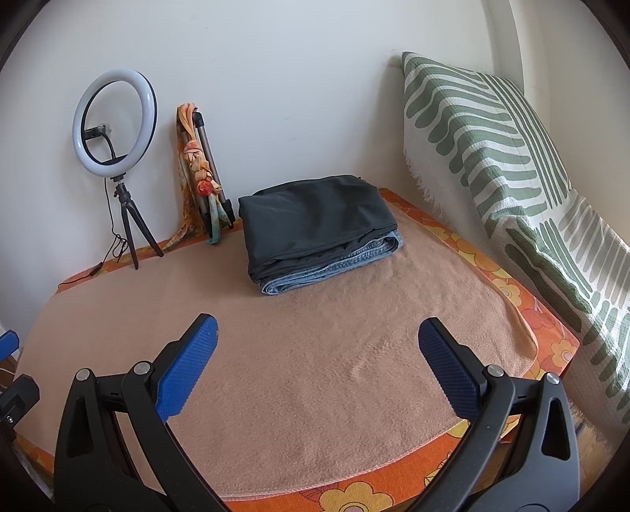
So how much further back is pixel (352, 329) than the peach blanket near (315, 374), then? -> ~50 mm
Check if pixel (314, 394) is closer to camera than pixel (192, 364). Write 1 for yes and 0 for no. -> 0
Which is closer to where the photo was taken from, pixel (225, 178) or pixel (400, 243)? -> pixel (400, 243)
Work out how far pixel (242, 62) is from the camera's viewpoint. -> ~422 mm
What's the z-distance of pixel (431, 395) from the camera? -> ~206 mm
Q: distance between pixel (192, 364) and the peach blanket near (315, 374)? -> ~195 mm
